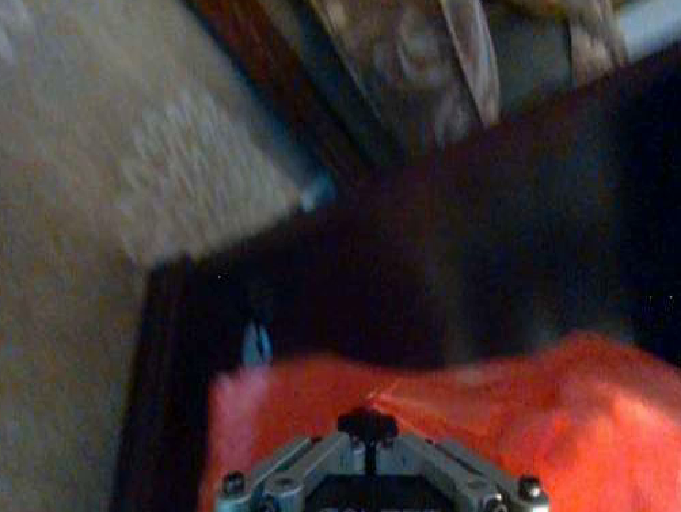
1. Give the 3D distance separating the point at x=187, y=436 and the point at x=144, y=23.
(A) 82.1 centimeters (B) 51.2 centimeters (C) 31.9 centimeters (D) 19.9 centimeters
B
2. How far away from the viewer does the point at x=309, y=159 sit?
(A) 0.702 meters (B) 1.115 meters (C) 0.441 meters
B
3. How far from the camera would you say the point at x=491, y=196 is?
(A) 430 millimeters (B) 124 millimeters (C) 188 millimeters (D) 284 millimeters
A
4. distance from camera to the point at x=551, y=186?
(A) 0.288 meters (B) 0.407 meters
B
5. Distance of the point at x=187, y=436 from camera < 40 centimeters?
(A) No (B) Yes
A
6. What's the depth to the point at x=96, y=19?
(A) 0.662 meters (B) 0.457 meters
A
